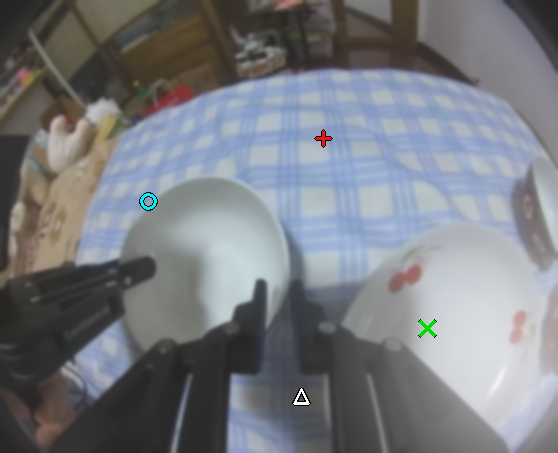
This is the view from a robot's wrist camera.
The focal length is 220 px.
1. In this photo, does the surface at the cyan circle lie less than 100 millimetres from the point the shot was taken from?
No
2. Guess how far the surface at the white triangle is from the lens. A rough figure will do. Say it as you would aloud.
One hundred twenty-three millimetres
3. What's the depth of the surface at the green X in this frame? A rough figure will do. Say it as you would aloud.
One hundred sixteen millimetres
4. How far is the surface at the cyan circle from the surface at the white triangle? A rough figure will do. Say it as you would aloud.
Two hundred seventy-six millimetres
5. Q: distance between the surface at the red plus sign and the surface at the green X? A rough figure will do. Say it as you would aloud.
One hundred ninety-six millimetres
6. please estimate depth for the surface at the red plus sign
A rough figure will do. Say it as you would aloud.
Two hundred three millimetres
